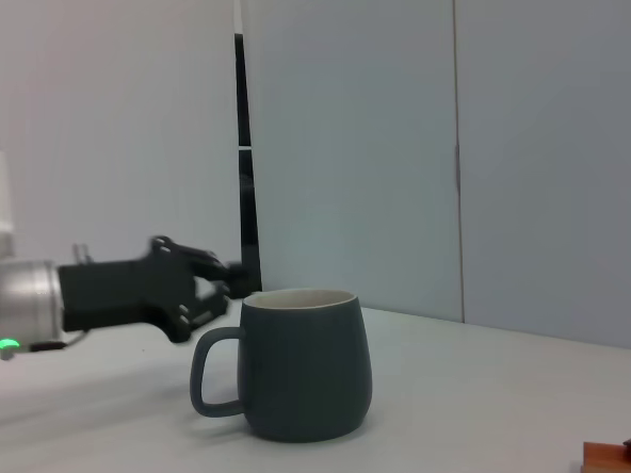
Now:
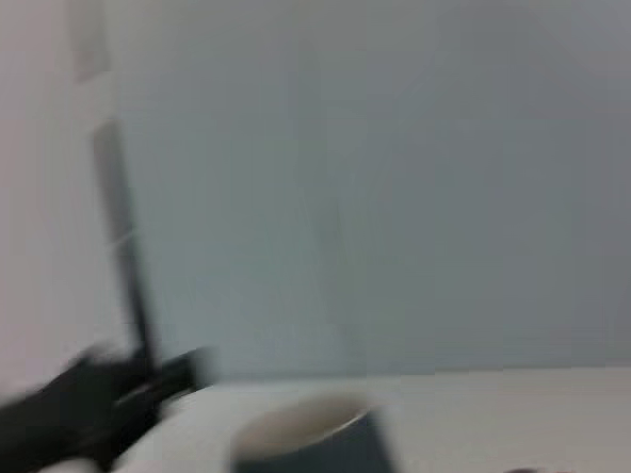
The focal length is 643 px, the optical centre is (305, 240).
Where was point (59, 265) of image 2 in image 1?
[161, 173]
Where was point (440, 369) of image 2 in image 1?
[528, 335]
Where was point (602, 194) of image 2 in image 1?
out of view
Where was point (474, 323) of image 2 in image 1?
[575, 294]
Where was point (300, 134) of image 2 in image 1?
[420, 74]
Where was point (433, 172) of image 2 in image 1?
[561, 129]
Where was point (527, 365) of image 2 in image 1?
[625, 346]
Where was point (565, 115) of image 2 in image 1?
out of view
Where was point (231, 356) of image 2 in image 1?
[311, 288]
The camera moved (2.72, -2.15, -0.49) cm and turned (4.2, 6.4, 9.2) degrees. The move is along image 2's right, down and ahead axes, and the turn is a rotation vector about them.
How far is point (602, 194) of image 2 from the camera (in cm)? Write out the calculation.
In image 1: out of view, so can't triangulate
Depth ≈ 55.7 cm
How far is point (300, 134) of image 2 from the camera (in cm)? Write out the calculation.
In image 1: (420, 74)
Lens distortion: small
With the camera's turn undone = (420, 74) rotated by (-4.2, -6.4, -9.2) degrees = (323, 115)
Disparity in x = 323 − 300 = 23 px
Pixels from centre = 323 − 305 = 18 px
Depth = (focal length × move right − pixels from centre × move ahead) ÷ disparity = (643 × 2.72 − 18 × (-0.49)) ÷ 23 = (1748.96 − (-8.82)) ÷ 23 = 1757.78 ÷ 23 = 76.4 cm
